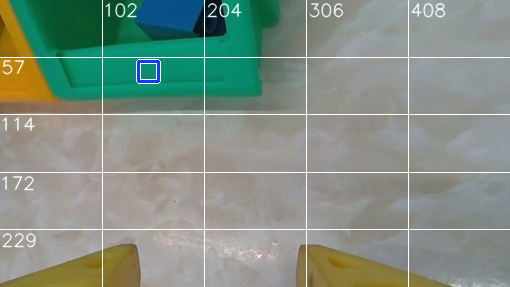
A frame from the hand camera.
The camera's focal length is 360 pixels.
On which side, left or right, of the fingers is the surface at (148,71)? left
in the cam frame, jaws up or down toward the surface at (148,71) up
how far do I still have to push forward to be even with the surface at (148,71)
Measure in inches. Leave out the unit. 4.0
